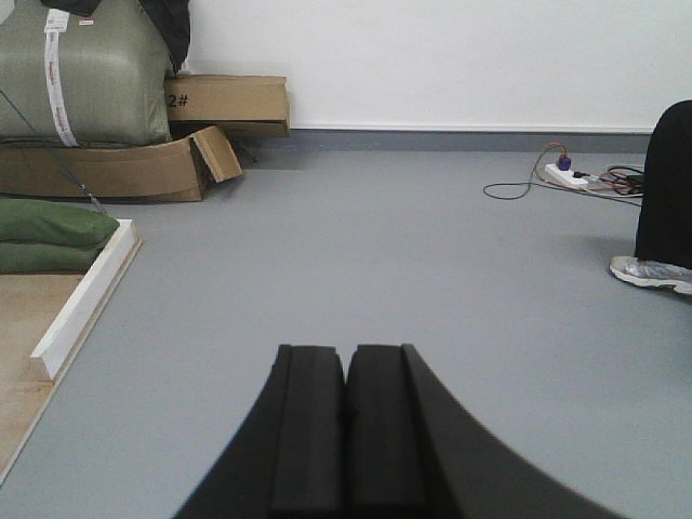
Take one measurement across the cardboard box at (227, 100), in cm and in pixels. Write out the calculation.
Real size ≈ 25.2 cm
Endpoints: (227, 76), (227, 134)
Size in the image = 134 - 76 = 58 px
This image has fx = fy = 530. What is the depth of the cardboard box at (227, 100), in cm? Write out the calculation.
Depth = focal length · real size / size in the image = 530 · 25.2 / 58 = 230.3 cm
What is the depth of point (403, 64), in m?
2.404
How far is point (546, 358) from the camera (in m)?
1.421
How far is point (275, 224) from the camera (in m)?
2.003
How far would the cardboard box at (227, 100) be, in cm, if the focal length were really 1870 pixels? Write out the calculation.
Depth = focal length · real size / size in the image = 1870 · 25.2 / 58 = 812.5 cm
